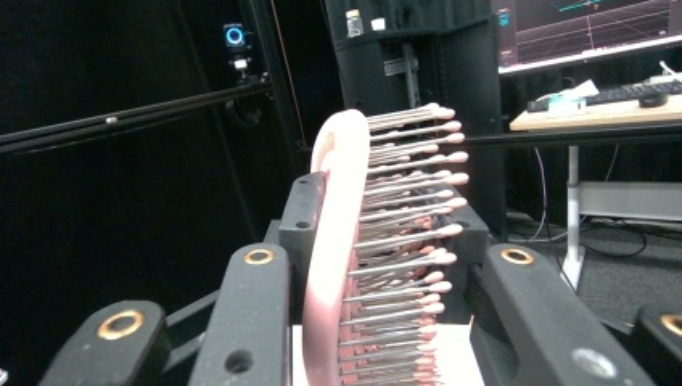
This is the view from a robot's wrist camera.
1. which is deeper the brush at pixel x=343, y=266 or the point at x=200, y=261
The point at x=200, y=261
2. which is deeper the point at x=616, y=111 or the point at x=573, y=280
The point at x=573, y=280
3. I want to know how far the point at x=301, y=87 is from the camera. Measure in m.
Roughly 1.50 meters
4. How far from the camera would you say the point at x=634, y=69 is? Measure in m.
Roughly 1.35 meters
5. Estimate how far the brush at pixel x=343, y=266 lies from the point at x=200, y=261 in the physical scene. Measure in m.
Roughly 1.41 meters
